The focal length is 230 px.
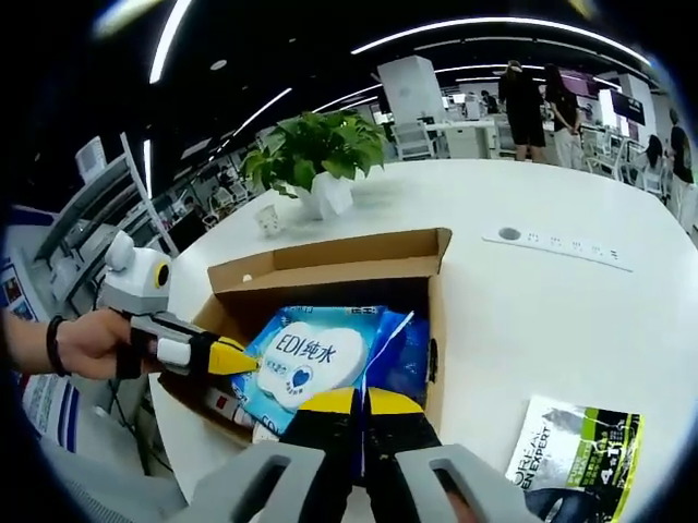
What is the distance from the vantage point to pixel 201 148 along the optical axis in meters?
4.015

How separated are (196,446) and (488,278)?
450mm

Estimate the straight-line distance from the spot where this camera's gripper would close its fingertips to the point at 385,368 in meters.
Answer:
0.005

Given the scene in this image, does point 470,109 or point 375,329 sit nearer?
point 375,329

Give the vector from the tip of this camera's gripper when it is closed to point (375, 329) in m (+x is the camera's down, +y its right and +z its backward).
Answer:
(-0.020, 0.000, -0.032)

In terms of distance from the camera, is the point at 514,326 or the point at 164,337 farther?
the point at 514,326

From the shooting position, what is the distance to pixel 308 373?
0.146m

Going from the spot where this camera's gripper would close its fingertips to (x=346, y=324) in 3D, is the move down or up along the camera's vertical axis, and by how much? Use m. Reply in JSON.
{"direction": "up", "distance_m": 0.021}

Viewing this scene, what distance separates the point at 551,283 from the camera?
223 millimetres

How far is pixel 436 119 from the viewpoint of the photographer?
12.623 feet

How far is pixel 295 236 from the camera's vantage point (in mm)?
583

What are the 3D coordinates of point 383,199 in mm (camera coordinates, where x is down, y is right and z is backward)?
(-218, 67, -602)

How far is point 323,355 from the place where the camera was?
0.152 metres

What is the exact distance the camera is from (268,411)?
13.6cm

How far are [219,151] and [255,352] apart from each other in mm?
6375

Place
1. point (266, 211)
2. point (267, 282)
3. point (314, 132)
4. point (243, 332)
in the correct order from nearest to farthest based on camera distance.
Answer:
point (267, 282), point (243, 332), point (314, 132), point (266, 211)

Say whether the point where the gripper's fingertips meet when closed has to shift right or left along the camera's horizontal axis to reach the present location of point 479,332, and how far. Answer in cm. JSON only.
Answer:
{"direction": "right", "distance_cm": 11.7}

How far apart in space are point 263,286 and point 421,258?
200 millimetres

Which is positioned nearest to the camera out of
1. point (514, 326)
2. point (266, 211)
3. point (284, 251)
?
point (514, 326)

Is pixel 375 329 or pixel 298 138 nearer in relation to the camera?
pixel 375 329

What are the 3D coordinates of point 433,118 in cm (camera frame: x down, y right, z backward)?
(-346.4, 159.4, -386.5)

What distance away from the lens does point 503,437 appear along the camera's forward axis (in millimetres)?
129

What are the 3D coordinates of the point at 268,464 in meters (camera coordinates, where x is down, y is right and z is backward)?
(0.052, -0.025, -0.046)

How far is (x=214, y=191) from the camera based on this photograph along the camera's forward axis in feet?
15.278

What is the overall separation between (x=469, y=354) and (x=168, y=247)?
7.587ft

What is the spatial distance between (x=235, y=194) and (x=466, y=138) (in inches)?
189.78

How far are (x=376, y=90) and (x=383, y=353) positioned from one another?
19.654 feet
